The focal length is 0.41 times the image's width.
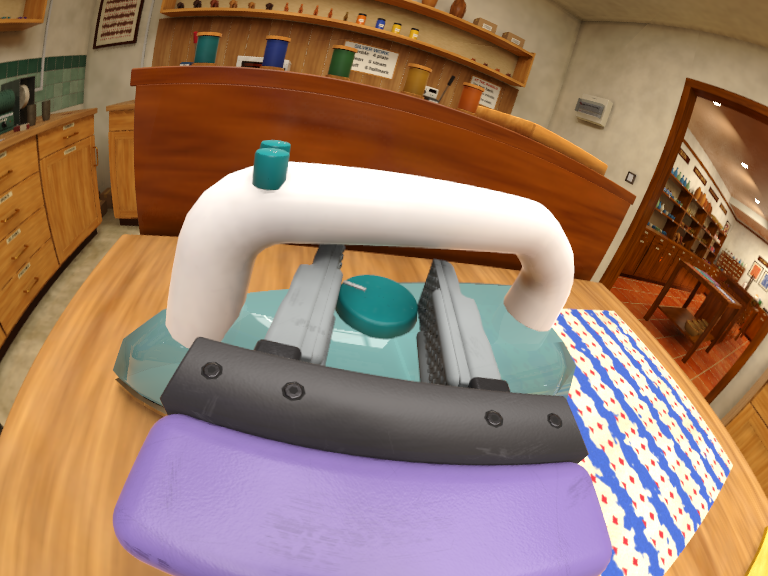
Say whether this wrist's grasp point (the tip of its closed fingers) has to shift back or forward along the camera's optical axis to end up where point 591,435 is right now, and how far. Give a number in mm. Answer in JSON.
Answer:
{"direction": "forward", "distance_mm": 54}

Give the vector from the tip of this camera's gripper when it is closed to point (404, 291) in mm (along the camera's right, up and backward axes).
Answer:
(11, -9, -8)

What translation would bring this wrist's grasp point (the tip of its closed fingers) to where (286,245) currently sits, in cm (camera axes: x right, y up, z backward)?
(-10.5, 3.9, -17.9)

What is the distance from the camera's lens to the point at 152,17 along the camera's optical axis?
1.306m

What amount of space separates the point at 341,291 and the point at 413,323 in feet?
0.121

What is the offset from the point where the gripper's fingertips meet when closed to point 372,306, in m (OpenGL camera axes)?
(-0.005, -0.015, 0.008)

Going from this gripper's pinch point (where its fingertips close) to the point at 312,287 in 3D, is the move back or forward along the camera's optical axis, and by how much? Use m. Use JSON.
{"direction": "back", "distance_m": 0.048}

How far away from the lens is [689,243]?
4.207m

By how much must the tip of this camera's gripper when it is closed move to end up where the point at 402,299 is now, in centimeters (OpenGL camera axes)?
(0.9, -1.2, -0.2)

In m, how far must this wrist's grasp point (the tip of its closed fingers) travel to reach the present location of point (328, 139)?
0.217

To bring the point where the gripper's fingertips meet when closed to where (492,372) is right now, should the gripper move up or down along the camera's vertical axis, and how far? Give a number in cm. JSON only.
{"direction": "down", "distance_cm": 3.2}

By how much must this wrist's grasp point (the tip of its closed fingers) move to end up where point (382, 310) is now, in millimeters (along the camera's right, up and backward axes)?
(0, -17, 9)

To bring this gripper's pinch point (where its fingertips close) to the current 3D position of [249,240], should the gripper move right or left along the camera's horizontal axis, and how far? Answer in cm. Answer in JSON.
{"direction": "left", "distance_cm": 4.6}

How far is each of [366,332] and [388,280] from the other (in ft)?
0.124

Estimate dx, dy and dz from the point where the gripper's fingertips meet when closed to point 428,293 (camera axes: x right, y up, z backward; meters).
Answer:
(0.020, -0.009, 0.011)

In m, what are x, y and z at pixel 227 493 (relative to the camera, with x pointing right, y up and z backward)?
(-0.024, -0.032, -0.038)

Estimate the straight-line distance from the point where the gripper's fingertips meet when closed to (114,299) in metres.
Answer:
0.228

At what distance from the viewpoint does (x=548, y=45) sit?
208.3 cm

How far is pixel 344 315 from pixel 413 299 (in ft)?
0.121

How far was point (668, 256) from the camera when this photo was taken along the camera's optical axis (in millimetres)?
3709
